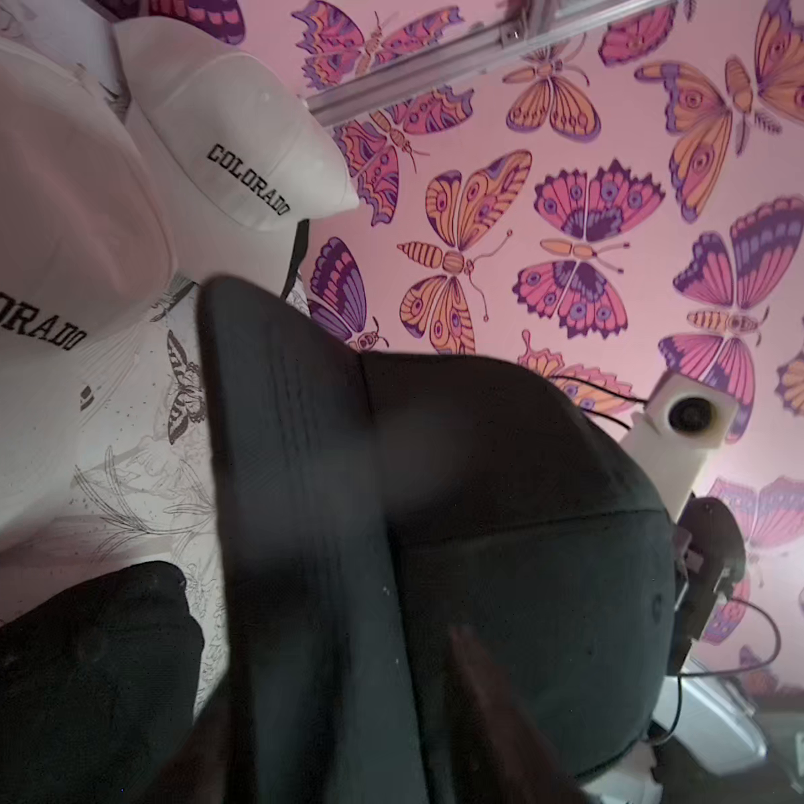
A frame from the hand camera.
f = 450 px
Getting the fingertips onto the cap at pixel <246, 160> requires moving 0.10 m left, 0.08 m up and 0.35 m forward.
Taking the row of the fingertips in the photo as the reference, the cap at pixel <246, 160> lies above it.
